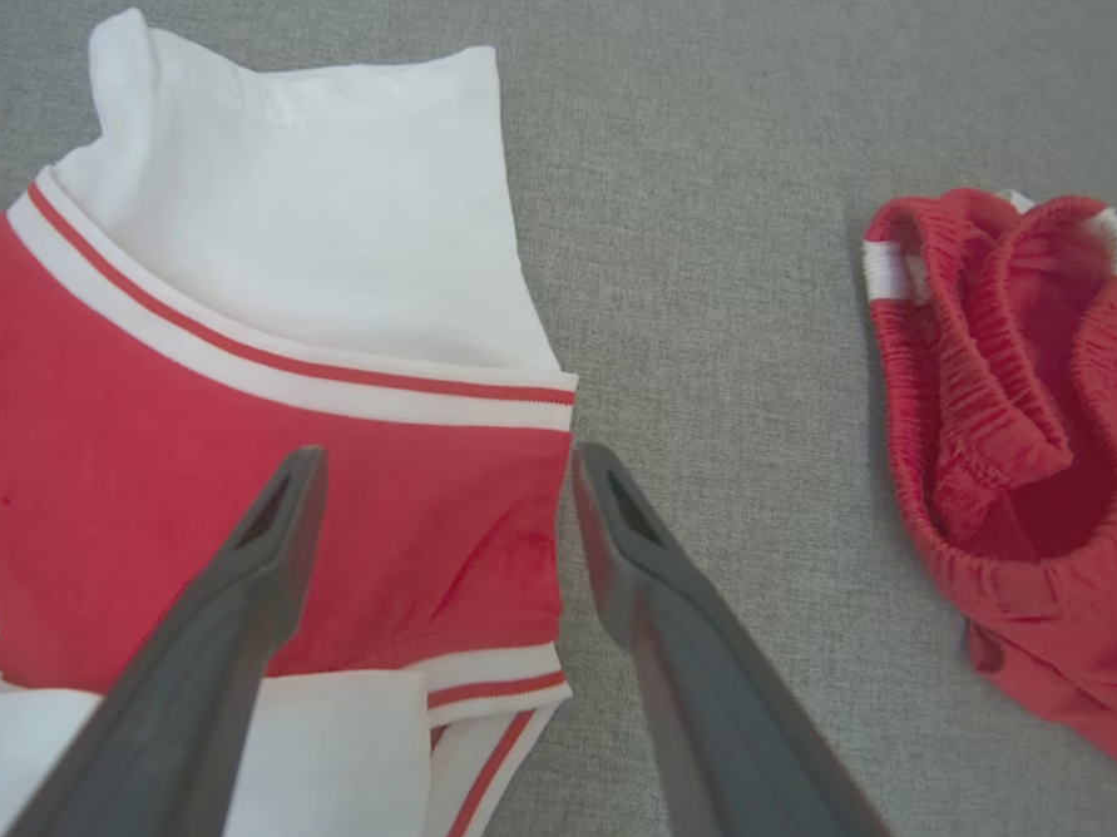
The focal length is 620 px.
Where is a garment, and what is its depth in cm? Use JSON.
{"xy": [1073, 316], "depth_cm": 16.1}
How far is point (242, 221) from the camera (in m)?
0.17
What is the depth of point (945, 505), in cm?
15.9
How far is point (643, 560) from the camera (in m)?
0.08
